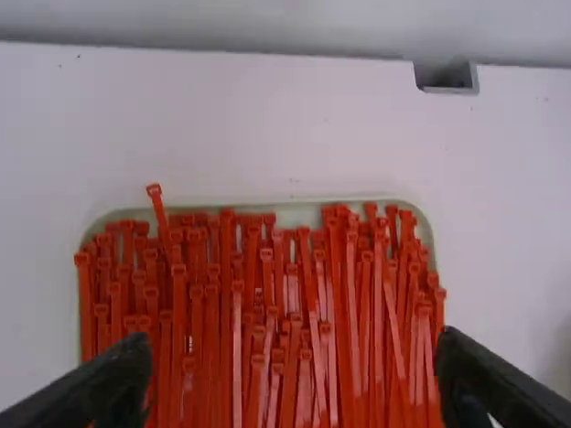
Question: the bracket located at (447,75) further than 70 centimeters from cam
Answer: Nope

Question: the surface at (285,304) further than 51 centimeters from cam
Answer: Nope

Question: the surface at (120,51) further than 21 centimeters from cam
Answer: Yep

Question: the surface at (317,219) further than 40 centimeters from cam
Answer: Nope

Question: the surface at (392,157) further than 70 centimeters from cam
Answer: Nope

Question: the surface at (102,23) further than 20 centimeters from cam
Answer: Yep

